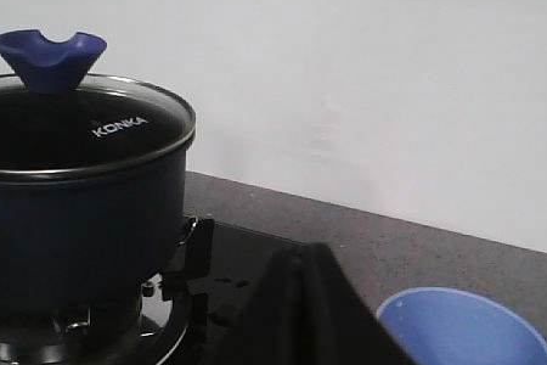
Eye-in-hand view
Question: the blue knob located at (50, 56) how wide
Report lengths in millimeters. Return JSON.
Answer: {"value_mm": 32}

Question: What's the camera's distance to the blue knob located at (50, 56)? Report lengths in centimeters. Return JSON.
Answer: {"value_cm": 34.3}

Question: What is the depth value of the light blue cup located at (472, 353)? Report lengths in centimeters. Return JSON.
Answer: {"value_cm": 31.6}

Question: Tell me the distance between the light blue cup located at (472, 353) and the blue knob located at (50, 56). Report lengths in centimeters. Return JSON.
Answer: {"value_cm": 28.3}

